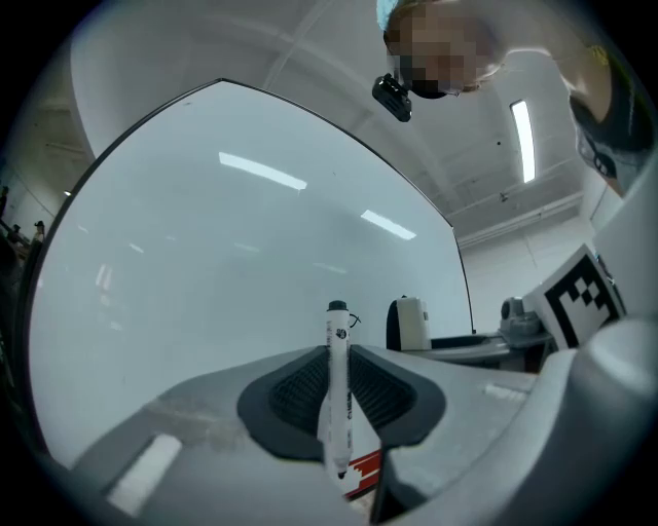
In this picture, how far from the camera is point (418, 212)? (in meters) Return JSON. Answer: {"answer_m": 0.52}
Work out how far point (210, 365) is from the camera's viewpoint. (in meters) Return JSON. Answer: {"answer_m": 0.12}
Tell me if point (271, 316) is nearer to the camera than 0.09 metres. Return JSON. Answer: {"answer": false}
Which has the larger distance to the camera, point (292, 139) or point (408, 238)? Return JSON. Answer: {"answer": "point (408, 238)"}
